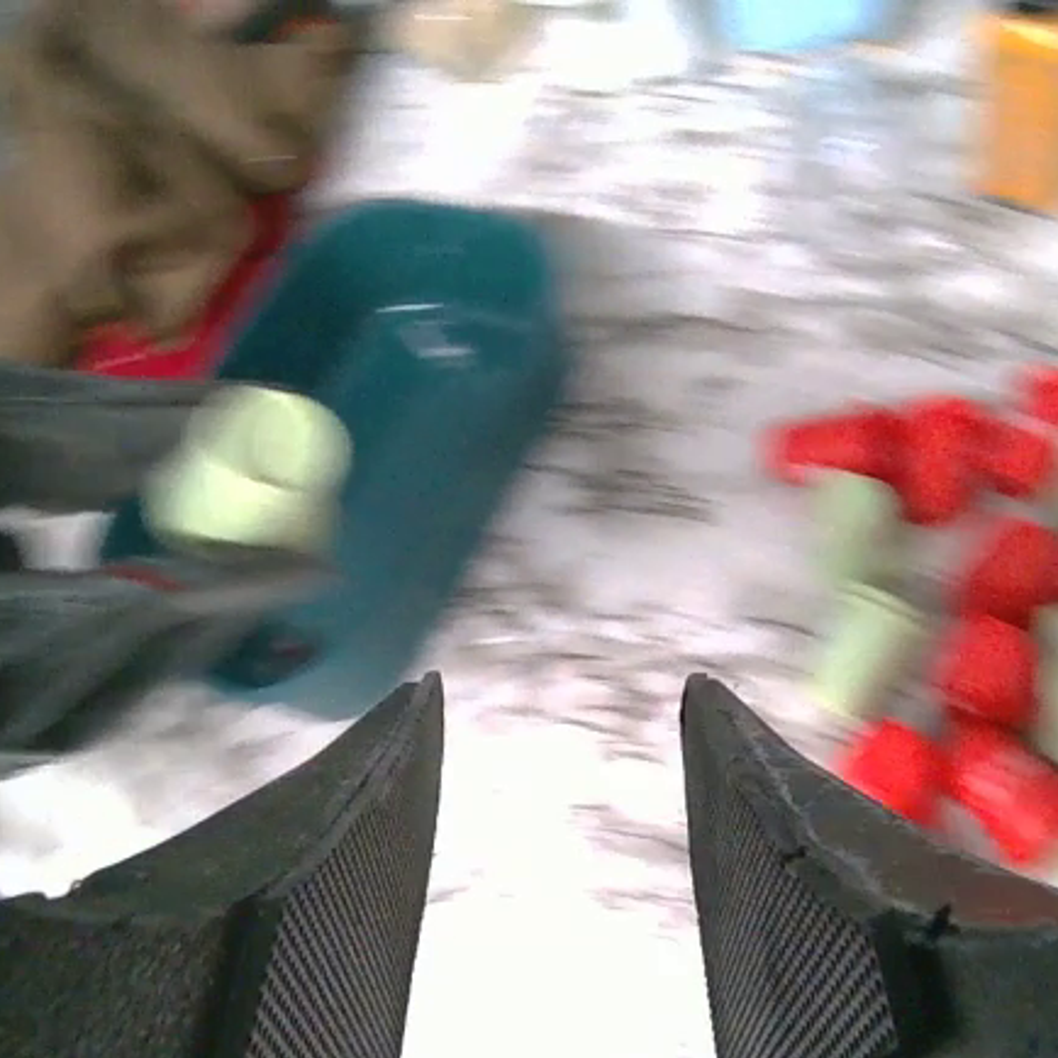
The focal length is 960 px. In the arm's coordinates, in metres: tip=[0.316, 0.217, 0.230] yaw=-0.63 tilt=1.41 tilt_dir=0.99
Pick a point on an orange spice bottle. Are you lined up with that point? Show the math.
Orange spice bottle: at (1044, 49)
Where the gripper would land, going straight down: (776, 942)
Error right in the picture ≈ 0.145 m
Error up in the picture ≈ 0.283 m
Picture right, in the arm's axes = (cos(yaw), sin(yaw)) = (cos(-0.63), sin(-0.63)) = (0.808, -0.589)
Picture up, in the arm's axes = (-sin(yaw), cos(yaw)) = (0.589, 0.808)
Move = error right × picture right + error up × picture up = 0.145 × (0.808, -0.589) + 0.283 × (0.589, 0.808) = (0.284, 0.143) m
Target = tip + move = (0.316, 0.217) + (0.284, 0.143) = (0.600, 0.360) m
Length of the move = √(0.284² + 0.143²) = 0.318 m
Lined up (within 0.02 m)? 0.318 ≥ 0.02, so no
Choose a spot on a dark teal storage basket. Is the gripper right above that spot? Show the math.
Dark teal storage basket: at (410, 315)
Where the gripper would land, going straight down: (776, 942)
Error right in the picture ≈ -0.155 m
Error up in the picture ≈ 0.324 m
Picture right, in the arm's axes = (cos(yaw), sin(yaw)) = (cos(-0.63), sin(-0.63)) = (0.808, -0.589)
Picture up, in the arm's axes = (-sin(yaw), cos(yaw)) = (0.589, 0.808)
Move = error right × picture right + error up × picture up = -0.155 × (0.808, -0.589) + 0.324 × (0.589, 0.808) = (0.066, 0.353) m
Target = tip + move = (0.316, 0.217) + (0.066, 0.353) = (0.382, 0.570) m
Length of the move = √(0.066² + 0.353²) = 0.359 m
Lined up (within 0.02 m)? 0.359 ≥ 0.02, so no
